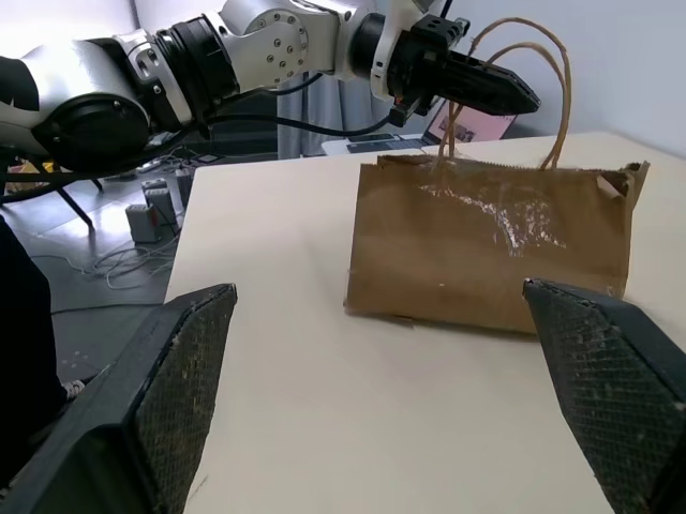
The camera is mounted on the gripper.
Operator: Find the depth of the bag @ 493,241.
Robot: About 32.4 cm
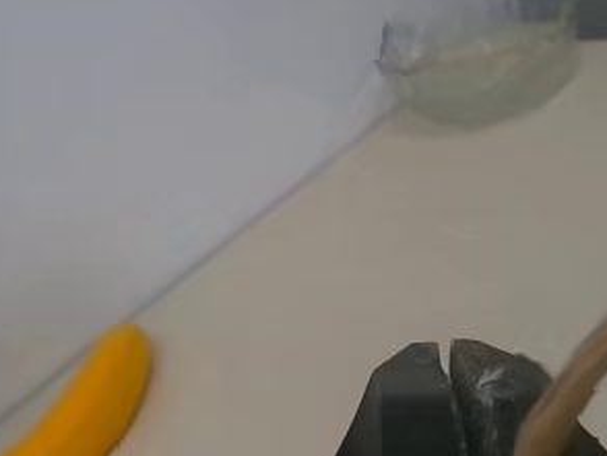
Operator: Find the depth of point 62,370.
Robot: About 62.3 cm
